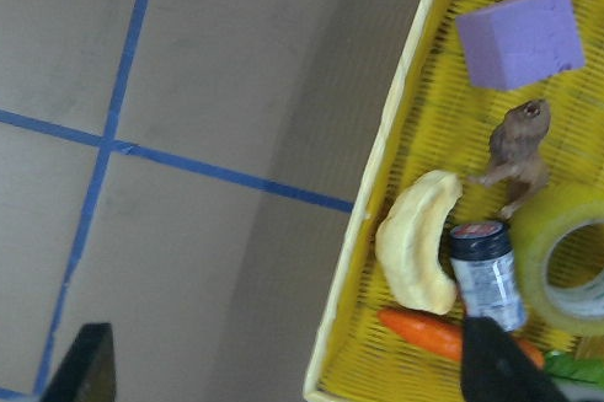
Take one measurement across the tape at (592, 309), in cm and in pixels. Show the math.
True size: about 11.7 cm
Edge pixels: (570, 185), (570, 332)
Size in the image = 332 - 185 = 147 px
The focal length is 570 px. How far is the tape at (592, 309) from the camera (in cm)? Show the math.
Depth = focal length * true size / size in the image = 570 * 11.7 / 147 = 45.4 cm
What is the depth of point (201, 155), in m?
0.477
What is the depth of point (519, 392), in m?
0.114
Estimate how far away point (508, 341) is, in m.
0.129
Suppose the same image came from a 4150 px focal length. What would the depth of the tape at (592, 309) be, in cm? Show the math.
Depth = focal length * true size / size in the image = 4150 * 11.7 / 147 = 330.3 cm
